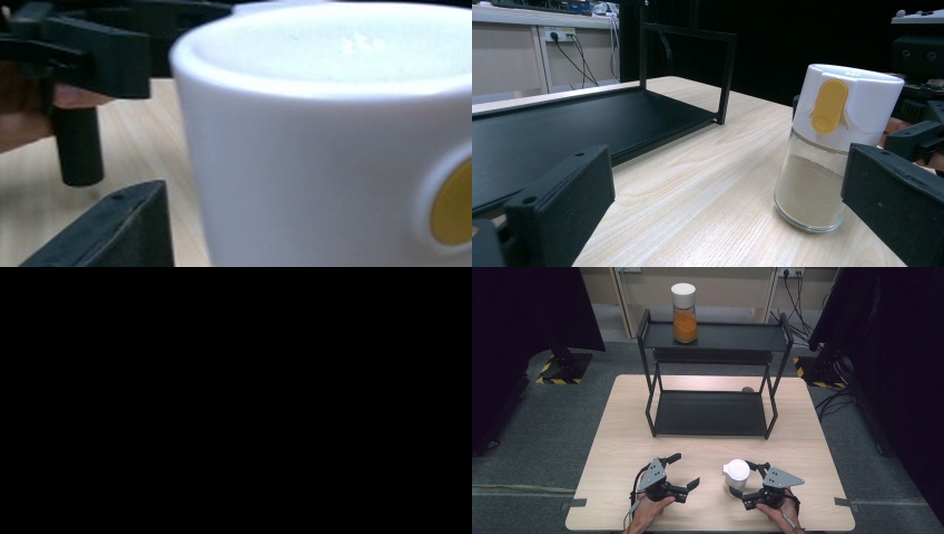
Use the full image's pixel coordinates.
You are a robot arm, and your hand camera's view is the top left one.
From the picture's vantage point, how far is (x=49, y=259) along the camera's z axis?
2.75 inches

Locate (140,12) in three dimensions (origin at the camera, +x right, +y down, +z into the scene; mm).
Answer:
(-49, -63, 252)

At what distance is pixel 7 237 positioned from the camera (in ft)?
0.890

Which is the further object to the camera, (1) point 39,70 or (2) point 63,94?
(2) point 63,94

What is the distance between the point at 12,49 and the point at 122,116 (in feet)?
0.789

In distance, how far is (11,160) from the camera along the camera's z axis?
0.366m

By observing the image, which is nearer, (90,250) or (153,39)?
(90,250)

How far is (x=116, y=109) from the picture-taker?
0.445 m

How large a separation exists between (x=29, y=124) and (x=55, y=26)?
0.101m

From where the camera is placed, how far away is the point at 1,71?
271 mm

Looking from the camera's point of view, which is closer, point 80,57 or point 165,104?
point 80,57

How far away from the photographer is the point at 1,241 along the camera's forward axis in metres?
0.268

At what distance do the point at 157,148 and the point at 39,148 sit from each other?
9.8 centimetres

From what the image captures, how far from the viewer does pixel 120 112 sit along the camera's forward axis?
43.5 centimetres

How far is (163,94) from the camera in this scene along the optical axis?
469 mm

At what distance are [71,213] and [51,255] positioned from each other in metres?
0.228

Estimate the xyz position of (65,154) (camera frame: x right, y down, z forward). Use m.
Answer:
(-0.098, 0.013, 0.279)
